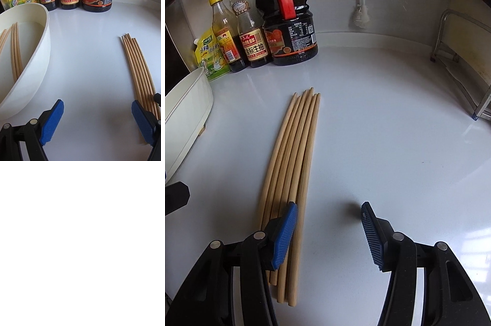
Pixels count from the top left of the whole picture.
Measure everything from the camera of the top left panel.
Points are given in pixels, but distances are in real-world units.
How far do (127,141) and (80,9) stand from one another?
1.200ft

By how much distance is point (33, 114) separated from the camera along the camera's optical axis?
171mm

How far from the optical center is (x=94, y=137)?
0.15 metres

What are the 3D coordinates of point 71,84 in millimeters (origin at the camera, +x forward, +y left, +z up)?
(188, 17, -6)

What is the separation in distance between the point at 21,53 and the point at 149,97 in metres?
0.27

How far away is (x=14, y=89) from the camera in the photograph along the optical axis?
0.10 meters

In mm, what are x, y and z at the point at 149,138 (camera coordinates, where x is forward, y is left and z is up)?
(59, -51, -48)

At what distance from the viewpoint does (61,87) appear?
0.19m

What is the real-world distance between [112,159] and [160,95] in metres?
0.14

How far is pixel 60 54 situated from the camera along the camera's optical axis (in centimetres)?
21.3

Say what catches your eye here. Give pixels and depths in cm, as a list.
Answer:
- white oval basin (45,54): 15.2 cm

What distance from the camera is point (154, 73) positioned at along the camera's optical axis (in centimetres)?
18.3

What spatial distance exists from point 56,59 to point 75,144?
16.5 centimetres

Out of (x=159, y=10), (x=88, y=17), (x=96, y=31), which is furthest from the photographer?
(x=159, y=10)

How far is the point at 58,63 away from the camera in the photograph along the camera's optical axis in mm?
206

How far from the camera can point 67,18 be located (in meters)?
0.26

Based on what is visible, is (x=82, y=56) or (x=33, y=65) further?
(x=82, y=56)

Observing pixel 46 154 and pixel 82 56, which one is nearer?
pixel 46 154
